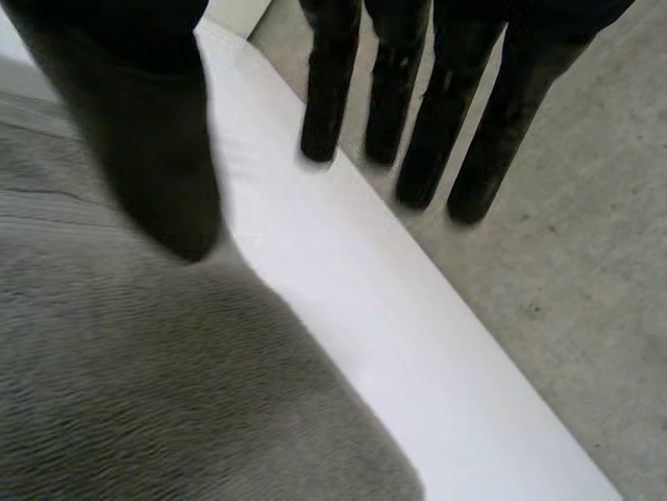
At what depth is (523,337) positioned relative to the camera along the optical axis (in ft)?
1.98

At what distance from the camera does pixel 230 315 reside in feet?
0.93

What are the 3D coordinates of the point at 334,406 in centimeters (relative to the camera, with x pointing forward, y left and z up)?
(29.1, -0.3, -11.3)

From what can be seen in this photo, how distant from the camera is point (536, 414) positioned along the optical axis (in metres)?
0.53

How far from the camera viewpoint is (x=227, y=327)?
27.4 cm

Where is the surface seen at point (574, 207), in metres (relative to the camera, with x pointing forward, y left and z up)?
(0.564, -0.339, 0.055)

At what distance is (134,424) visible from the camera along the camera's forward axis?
0.19 m

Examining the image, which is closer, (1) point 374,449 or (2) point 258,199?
(1) point 374,449

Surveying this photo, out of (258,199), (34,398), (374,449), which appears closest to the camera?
(34,398)

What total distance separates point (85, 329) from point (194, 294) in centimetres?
7.5

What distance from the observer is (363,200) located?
25.44 inches

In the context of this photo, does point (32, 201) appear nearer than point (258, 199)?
Yes

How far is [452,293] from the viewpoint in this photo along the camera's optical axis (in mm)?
637

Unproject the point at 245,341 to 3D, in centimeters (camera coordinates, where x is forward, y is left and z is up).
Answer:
(27.7, 5.7, -6.4)

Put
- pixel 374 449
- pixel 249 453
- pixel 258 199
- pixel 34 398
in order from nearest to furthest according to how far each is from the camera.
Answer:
pixel 34 398 < pixel 249 453 < pixel 374 449 < pixel 258 199

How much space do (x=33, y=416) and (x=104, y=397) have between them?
0.03 meters

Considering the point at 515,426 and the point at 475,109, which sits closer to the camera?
the point at 515,426

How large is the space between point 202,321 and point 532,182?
20.50 inches

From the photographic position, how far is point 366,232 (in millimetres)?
563

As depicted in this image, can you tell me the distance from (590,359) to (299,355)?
461mm

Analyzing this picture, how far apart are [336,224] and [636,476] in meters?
0.51

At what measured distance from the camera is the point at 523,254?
1.974 ft

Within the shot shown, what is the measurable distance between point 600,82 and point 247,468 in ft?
2.04
